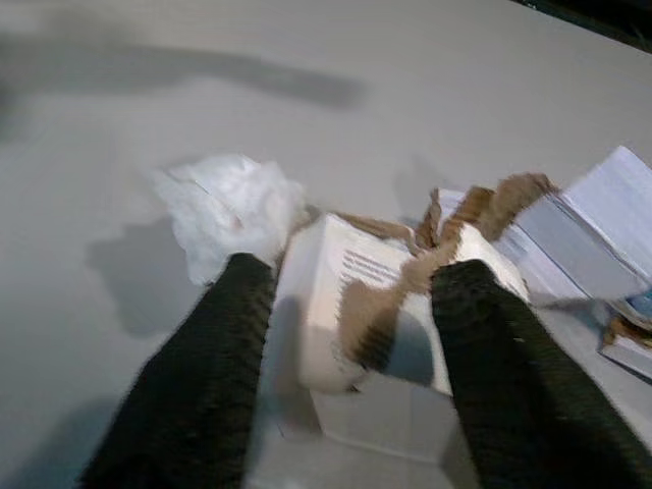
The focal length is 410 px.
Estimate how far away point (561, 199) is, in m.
0.153
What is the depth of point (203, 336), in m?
0.070
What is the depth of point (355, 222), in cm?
15.3
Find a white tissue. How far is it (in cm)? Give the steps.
Position in the image: (231, 204)
Endpoints: (173, 232), (303, 192)
Span in pixels = √((303 - 173)² + (232 - 192)²) = 136 px
Actual span ≈ 5.4 cm
Depth = focal length × actual span / span in pixels = 410 × 5.4 / 136 = 16.3 cm
